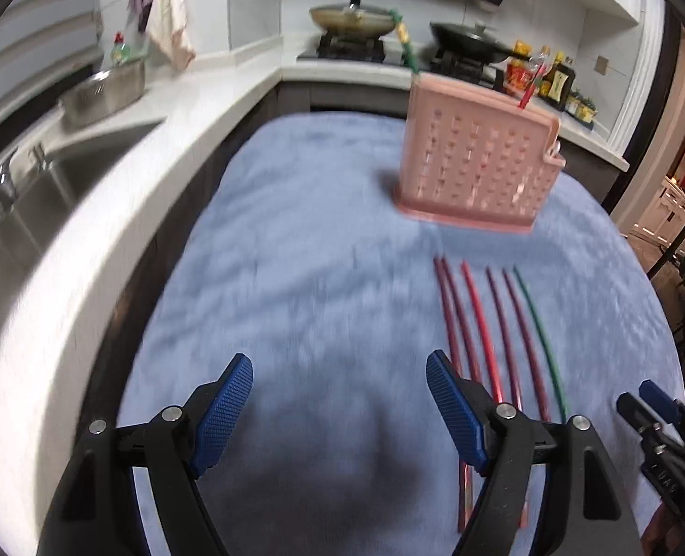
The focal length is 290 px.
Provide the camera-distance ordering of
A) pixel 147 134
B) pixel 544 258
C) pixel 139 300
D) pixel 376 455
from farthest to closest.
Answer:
pixel 147 134
pixel 544 258
pixel 139 300
pixel 376 455

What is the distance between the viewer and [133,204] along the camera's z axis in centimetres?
21.8

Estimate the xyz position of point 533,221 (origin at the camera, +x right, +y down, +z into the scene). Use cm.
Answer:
(24.0, -7.1, 29.6)

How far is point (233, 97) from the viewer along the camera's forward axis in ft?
1.34

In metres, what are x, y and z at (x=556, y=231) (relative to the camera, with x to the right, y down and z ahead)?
(0.290, -0.063, 0.304)

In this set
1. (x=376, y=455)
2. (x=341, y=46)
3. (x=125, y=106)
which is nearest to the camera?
(x=376, y=455)

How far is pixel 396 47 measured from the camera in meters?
0.92

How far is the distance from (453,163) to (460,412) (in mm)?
236

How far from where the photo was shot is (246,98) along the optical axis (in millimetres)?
429

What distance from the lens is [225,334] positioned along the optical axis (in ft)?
0.65

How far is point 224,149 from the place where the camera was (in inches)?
15.58

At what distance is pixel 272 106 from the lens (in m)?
0.63

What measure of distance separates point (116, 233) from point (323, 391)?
22.2 cm

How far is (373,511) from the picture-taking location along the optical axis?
0.13m

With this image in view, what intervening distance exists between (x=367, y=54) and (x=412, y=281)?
0.89 m

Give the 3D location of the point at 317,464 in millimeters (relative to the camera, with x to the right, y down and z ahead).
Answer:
(-15, 115, 149)

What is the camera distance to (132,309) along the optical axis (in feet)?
0.71

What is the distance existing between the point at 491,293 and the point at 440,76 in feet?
2.46

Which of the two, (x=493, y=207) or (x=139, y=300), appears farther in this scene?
(x=493, y=207)

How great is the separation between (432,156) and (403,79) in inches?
21.66

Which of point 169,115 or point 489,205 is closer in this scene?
point 489,205

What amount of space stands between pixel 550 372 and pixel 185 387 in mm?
292
